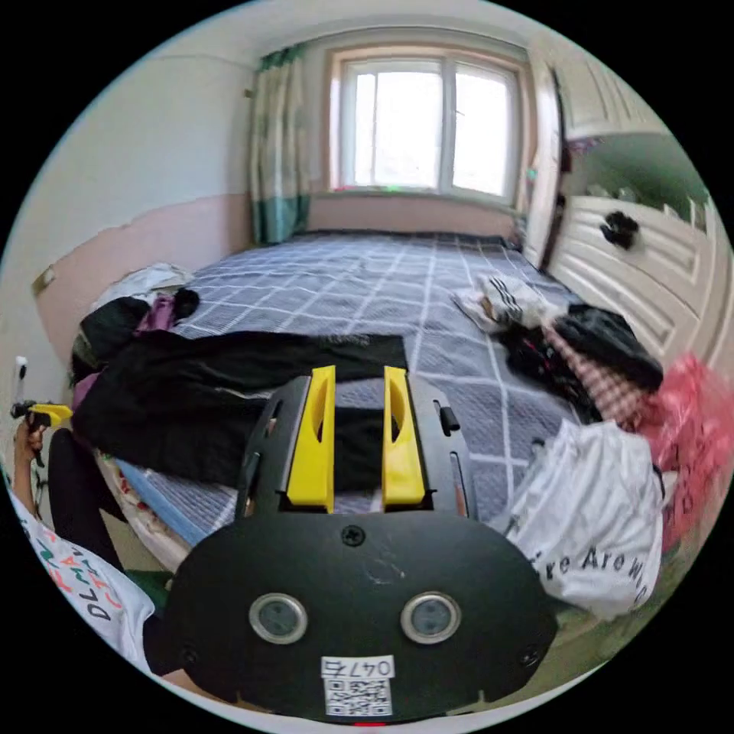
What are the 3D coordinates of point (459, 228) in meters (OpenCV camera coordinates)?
(0.814, -1.253, 1.545)

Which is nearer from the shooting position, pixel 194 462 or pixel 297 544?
pixel 297 544

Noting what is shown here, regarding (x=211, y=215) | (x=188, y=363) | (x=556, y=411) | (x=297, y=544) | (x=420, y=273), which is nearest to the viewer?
(x=297, y=544)

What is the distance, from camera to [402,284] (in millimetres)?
842

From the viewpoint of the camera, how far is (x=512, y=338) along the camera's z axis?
506 millimetres

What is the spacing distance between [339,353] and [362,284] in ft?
1.540

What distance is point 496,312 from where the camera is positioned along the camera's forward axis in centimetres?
53.3

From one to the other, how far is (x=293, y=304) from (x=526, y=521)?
821 mm

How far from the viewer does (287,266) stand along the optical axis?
1.062 m

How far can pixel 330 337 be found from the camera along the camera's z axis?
55.0 centimetres

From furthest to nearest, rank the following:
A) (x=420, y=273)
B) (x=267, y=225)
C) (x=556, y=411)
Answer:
1. (x=267, y=225)
2. (x=420, y=273)
3. (x=556, y=411)

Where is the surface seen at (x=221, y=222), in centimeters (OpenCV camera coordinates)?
(-130.5, -132.5, 137.2)

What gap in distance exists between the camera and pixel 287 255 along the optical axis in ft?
4.248

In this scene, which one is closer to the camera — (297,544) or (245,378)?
(297,544)

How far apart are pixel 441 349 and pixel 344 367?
0.241 metres

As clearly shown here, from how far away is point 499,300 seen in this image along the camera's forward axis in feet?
1.680

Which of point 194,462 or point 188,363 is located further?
point 188,363

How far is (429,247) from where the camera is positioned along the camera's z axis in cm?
146.0

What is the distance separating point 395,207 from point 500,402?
190.7 centimetres

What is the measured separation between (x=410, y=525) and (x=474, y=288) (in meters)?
0.981

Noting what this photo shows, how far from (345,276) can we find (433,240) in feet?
4.054

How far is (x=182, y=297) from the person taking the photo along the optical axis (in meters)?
0.670

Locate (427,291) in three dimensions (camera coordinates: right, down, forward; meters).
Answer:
(0.234, -0.306, 0.780)
